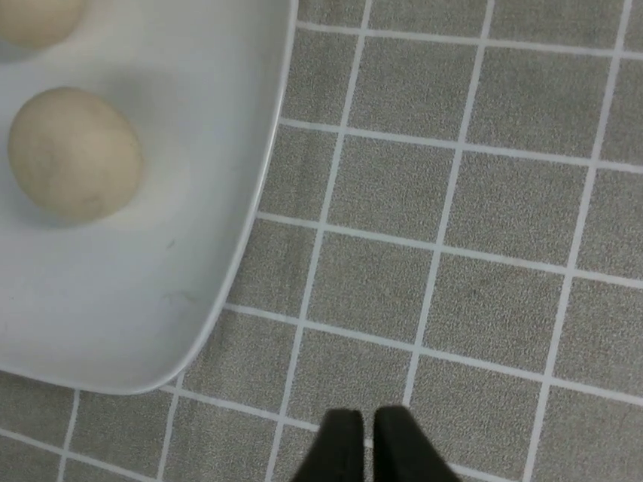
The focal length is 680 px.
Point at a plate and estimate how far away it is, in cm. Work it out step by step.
Pixel: (76, 306)
Endpoints: (68, 39), (68, 385)
Size in the image = 385 − 39 = 346 px
Actual size ≈ 16.0 cm
Distance = focal length × actual size / size in the image = 680 × 16.0 / 346 = 31.4 cm
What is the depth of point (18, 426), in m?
0.32
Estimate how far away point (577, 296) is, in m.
0.25
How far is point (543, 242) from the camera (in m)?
0.26
